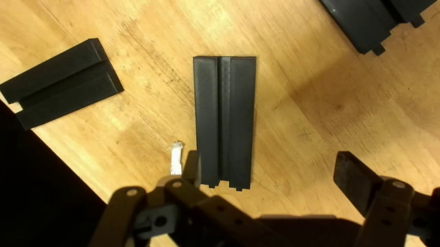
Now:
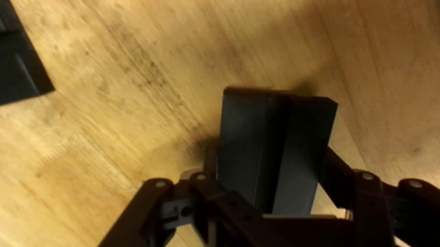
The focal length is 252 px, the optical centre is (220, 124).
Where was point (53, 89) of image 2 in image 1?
[123, 89]
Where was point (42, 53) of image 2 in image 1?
[117, 71]
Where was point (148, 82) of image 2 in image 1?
[171, 80]
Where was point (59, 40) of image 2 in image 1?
[125, 63]
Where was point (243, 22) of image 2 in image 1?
[217, 41]
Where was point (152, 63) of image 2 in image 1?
[172, 69]
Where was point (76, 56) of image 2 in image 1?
[133, 70]
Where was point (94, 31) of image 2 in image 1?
[141, 55]
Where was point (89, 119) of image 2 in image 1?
[142, 105]
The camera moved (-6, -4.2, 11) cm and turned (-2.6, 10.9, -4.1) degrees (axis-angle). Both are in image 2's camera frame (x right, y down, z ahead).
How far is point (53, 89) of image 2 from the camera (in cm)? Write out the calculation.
Same point in image 1: (123, 89)
Lens distortion: small
With the camera's turn undone = (123, 89) rotated by (2.6, -10.9, 4.1) degrees = (65, 64)
Shift in y = 64 − 89 = -25 px
Pixels from centre = 64 − 124 = -60 px
Depth = (focal length × move down − pixels from centre × move ahead) / shift = (252 × (-4.2) − (-60) × 11) / (-25) = (-1058.4 − (-660)) / (-25) = -398.4 / (-25) = 15.9 cm
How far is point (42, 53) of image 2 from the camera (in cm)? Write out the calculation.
Same point in image 1: (117, 71)
Lens distortion: small
With the camera's turn undone = (117, 71) rotated by (2.6, -10.9, 4.1) degrees = (59, 43)
Shift in x = 59 − 42 = 17 px
Pixels from centre = 59 − 220 = -161 px
Depth = (focal length × move right − pixels from centre × move ahead) / shift = (252 × (-6) − (-161) × 11) / 17 = (-1512 − (-1771)) / 17 = 259 / 17 = 15.2 cm
